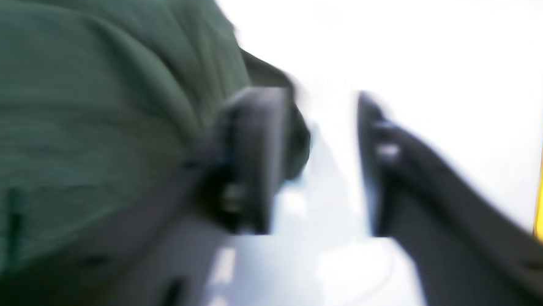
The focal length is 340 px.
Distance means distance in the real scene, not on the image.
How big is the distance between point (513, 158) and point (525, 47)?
94mm

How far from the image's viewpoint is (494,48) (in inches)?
9.74

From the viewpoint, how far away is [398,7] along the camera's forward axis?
236mm

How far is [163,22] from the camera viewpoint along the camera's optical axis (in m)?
0.23

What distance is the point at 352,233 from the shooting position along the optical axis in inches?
10.63

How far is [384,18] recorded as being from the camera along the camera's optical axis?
0.777ft

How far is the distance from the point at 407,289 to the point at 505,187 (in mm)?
125

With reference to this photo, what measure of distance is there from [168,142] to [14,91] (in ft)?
0.32

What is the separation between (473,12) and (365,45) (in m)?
0.09

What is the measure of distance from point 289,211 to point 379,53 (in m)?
0.14

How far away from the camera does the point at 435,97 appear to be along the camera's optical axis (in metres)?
0.25

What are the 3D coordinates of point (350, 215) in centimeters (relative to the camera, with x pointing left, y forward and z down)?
(-6.4, 26.7, 5.0)

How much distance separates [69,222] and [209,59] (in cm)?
14.7

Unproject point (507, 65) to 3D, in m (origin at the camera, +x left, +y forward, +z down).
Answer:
(-0.194, 0.251, -0.072)

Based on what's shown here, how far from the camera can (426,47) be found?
0.24 m

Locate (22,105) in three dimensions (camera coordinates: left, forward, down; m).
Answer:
(0.157, 0.233, -0.031)

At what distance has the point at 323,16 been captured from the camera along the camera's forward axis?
0.766ft

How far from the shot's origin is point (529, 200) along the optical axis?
0.28 meters
